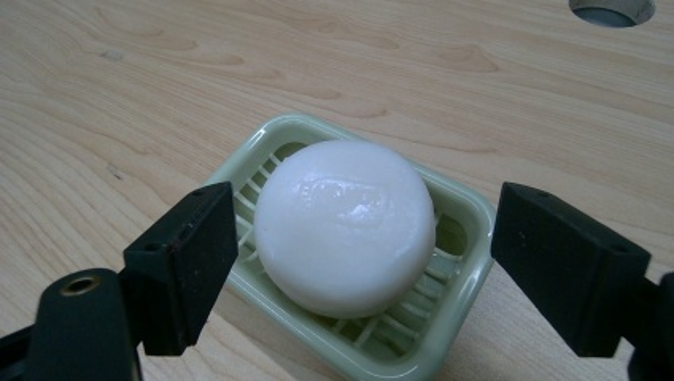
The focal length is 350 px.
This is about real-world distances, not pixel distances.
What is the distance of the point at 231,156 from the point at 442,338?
0.120 m

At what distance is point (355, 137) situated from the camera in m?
0.161

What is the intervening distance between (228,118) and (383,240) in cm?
15.5

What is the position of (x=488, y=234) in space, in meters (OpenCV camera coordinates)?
(0.058, 0.016, 0.130)

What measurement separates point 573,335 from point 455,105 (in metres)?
0.160

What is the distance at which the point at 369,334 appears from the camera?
0.415 feet

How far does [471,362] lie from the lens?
136 mm

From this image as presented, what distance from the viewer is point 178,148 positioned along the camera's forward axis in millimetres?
216

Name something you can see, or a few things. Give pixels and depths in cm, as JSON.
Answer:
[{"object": "white soap bar", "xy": [345, 224], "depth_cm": 11.7}]

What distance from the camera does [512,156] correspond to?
0.183 meters

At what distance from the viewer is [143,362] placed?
0.486 feet

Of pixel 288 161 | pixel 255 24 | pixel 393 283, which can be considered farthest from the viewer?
pixel 255 24

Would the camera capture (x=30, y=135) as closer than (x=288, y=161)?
No

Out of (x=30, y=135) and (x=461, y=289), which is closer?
(x=461, y=289)

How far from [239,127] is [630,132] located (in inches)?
8.71

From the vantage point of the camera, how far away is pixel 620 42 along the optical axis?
216 millimetres

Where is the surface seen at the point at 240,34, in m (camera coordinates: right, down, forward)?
(-0.075, -0.125, 0.272)

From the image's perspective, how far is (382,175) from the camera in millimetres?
124
